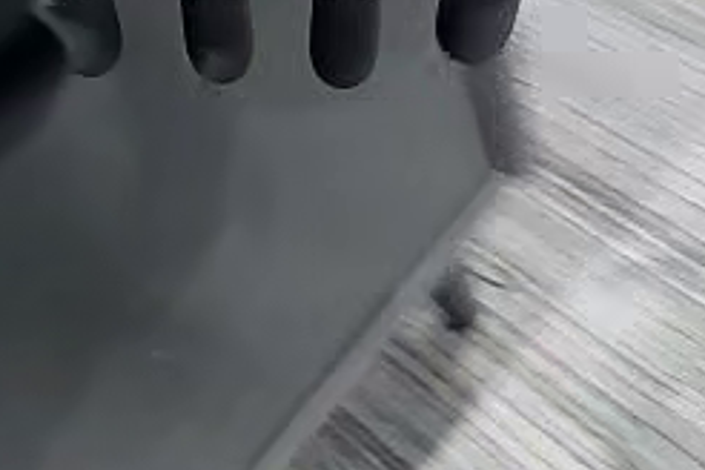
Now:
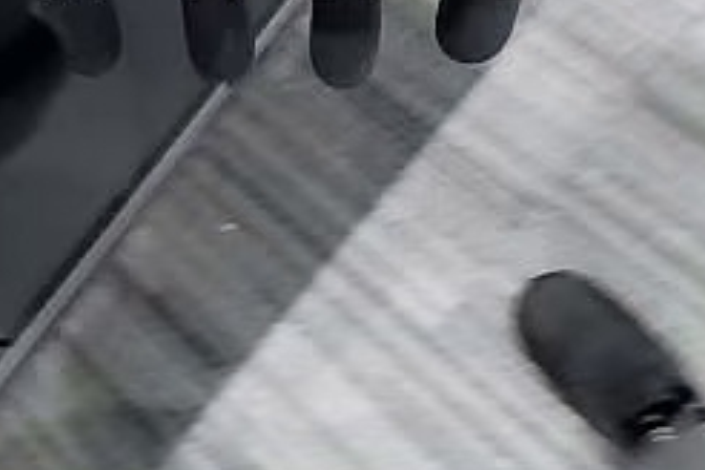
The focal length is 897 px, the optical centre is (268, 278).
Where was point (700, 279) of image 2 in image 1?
out of view
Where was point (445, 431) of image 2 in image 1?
out of view
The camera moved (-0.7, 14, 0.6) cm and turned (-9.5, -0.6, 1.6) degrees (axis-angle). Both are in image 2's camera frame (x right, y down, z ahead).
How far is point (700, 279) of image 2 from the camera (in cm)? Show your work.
In image 1: out of view, so can't triangulate
Depth: about 56.8 cm
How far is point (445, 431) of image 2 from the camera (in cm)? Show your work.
In image 1: out of view, so can't triangulate
Depth: about 60.4 cm
